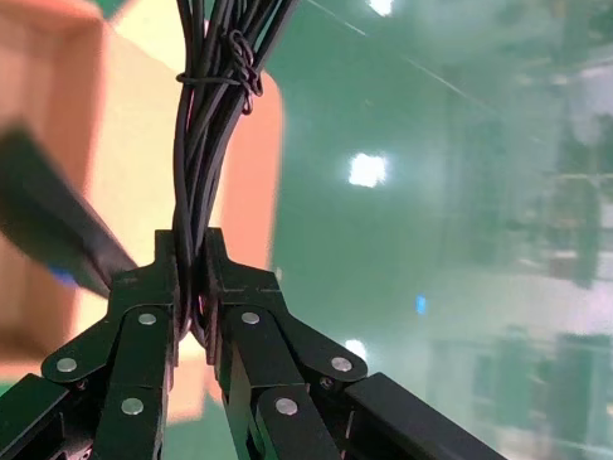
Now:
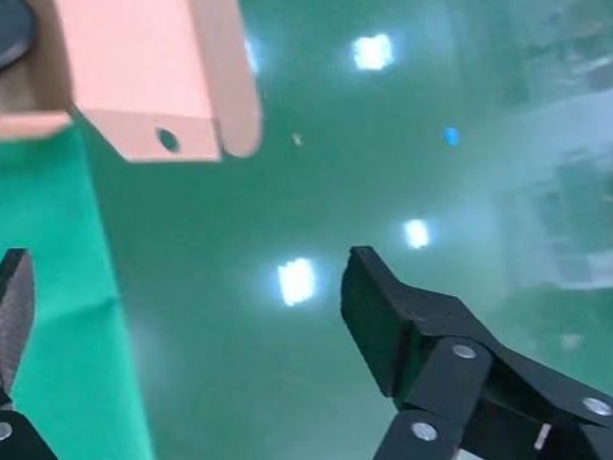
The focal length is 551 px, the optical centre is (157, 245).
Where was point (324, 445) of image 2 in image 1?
out of view
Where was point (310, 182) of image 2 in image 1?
out of view
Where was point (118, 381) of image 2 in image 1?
out of view
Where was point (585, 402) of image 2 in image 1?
on the gripper
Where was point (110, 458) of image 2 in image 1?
out of view
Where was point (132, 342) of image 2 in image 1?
out of view
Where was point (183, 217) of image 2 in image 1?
out of view
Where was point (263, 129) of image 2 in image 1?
hidden
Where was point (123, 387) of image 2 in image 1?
out of view
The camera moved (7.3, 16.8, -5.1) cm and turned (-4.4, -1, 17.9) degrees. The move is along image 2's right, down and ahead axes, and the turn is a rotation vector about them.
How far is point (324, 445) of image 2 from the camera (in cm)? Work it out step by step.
Match in image 1: out of view, so can't triangulate
Estimated depth ≈ 44.1 cm
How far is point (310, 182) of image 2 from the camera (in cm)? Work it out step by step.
Match in image 1: out of view, so can't triangulate
Estimated depth ≈ 47.0 cm
